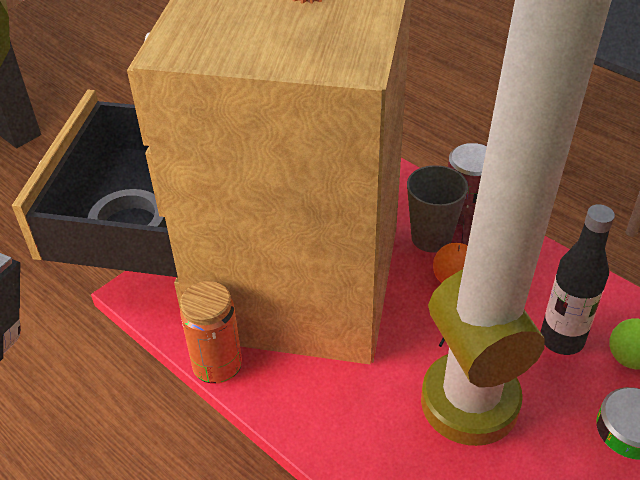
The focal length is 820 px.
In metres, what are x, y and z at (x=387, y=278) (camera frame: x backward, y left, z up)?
(-1.177, -0.097, -0.056)

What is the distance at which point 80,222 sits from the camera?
1.00 m

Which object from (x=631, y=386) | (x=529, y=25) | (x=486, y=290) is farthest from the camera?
(x=631, y=386)

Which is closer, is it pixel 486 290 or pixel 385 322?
pixel 486 290

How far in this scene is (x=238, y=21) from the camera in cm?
86.3

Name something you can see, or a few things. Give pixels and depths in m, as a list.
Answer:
- jar (211, 332): 0.981 m
- cup (435, 218): 1.157 m

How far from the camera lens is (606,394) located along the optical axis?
1.04 meters

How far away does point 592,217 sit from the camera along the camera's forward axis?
935 mm

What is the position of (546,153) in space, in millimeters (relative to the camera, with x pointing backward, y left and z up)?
(-700, -194, 74)

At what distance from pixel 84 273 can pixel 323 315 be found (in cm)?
117.3

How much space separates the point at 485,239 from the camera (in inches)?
31.14

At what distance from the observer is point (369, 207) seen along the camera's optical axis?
87.8 cm

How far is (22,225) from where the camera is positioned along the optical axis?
1.02 metres

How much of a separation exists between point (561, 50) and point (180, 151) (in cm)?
41.7

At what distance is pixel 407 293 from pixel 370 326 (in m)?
0.16

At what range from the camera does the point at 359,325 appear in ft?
3.36

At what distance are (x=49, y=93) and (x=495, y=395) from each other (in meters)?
2.04

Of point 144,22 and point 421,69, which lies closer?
point 421,69
